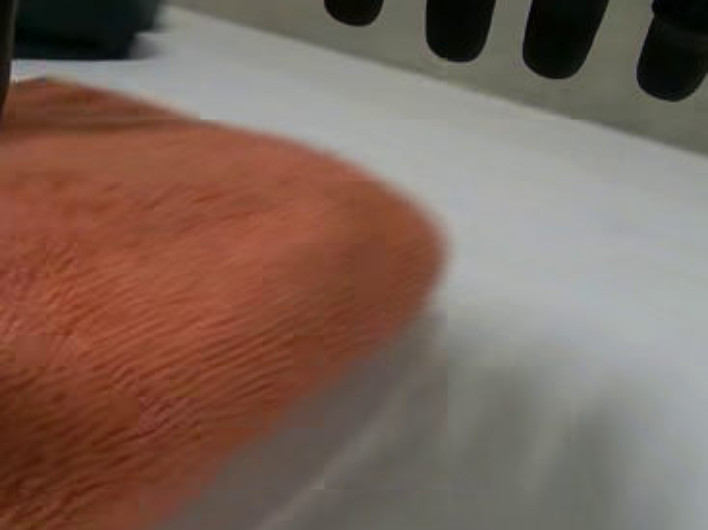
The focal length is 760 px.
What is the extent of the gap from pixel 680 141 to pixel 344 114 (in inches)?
10.75

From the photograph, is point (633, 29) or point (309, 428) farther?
point (633, 29)

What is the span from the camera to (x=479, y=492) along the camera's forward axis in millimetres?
191

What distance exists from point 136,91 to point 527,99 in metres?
0.339

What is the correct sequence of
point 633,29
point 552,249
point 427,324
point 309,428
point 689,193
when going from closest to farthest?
point 309,428 → point 427,324 → point 552,249 → point 689,193 → point 633,29

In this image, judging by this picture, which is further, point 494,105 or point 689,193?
point 494,105

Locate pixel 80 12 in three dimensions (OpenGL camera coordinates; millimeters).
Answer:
(-191, 175, -534)

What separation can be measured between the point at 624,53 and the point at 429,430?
49.7 centimetres

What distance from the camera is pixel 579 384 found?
9.74 inches

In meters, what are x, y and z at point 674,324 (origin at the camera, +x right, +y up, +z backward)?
(0.125, -0.024, -0.302)

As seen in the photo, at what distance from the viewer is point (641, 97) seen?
62.0 cm

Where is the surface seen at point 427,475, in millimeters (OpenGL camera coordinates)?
(19, -54, -194)

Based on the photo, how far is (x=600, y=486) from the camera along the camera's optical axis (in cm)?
20.1

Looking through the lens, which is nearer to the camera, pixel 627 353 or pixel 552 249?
pixel 627 353

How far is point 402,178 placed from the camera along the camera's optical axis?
0.414 meters

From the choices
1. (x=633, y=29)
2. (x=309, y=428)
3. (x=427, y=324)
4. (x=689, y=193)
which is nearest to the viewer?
(x=309, y=428)

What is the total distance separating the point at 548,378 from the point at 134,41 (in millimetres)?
519

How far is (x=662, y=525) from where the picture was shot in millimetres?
191

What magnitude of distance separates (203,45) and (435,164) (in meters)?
0.327

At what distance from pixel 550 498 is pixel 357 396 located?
6.1cm

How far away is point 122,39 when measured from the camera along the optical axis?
569 millimetres

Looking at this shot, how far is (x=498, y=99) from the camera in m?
0.685

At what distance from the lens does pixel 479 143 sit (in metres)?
0.515
